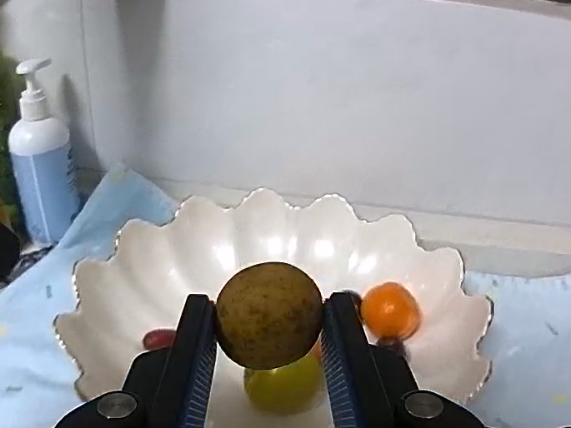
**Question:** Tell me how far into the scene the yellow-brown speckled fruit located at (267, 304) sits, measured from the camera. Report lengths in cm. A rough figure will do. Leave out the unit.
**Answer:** 11

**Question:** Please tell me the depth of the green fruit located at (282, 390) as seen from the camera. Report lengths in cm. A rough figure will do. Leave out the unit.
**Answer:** 29

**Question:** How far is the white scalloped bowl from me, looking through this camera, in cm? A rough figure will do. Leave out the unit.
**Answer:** 38

